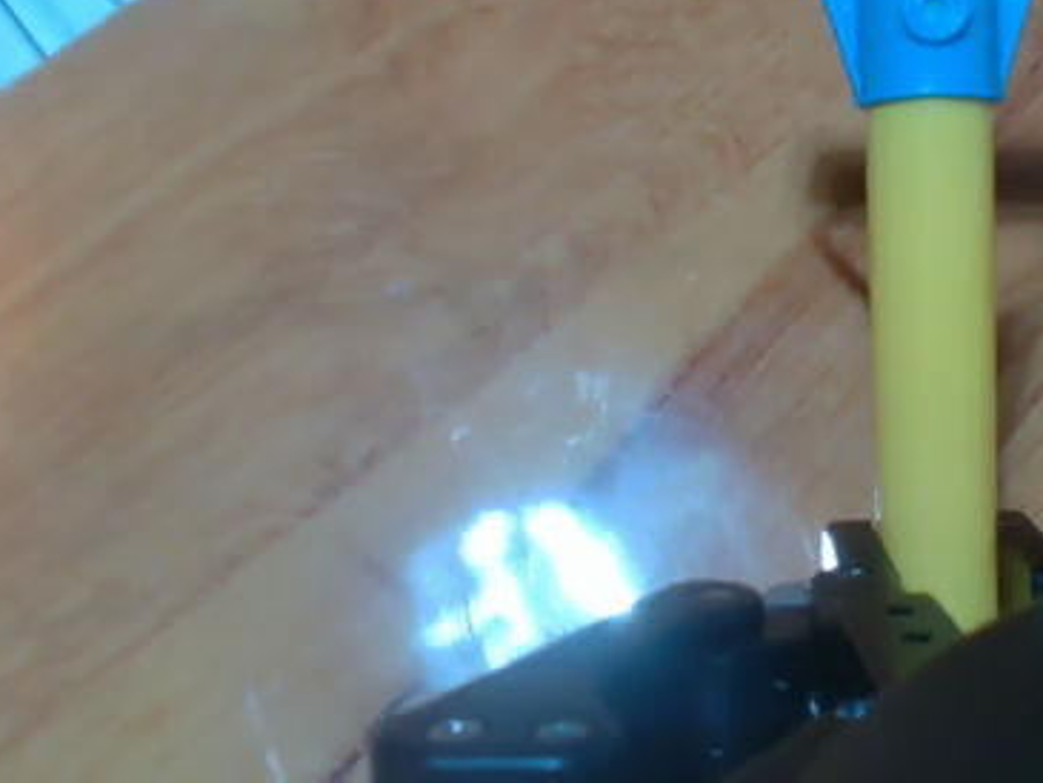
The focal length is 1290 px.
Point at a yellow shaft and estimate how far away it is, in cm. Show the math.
Pixel: (932, 135)
Edges: (874, 366), (992, 364)
Size in the image = sqrt((992 - 874)^2 + (366 - 364)^2) = 118 px
True size ≈ 1.5 cm
Depth = focal length * true size / size in the image = 1290 * 1.5 / 118 = 16.4 cm
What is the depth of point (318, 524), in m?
0.336
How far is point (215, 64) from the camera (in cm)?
38.5
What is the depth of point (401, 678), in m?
0.322
